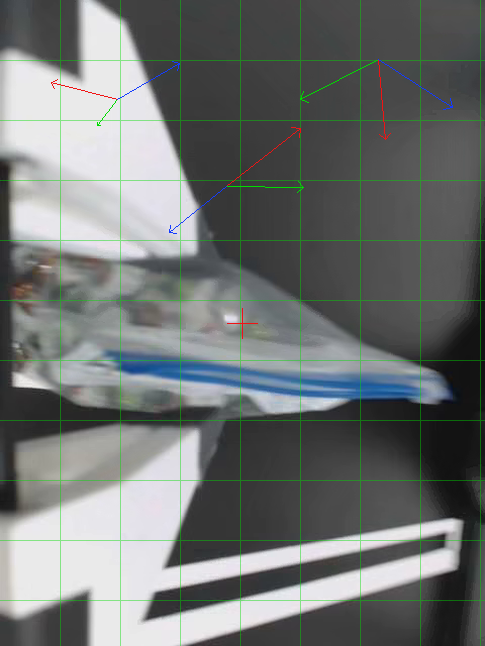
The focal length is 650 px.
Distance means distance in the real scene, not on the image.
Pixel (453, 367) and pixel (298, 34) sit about 28.2cm from each other.
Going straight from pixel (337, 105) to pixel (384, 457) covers 24.4cm.
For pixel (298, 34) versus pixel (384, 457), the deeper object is pixel (384, 457).
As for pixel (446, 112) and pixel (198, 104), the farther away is pixel (446, 112).
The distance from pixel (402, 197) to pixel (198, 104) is 18.4cm.
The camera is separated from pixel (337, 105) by 40.4cm.
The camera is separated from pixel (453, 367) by 52.1cm.
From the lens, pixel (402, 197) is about 45.7cm away.
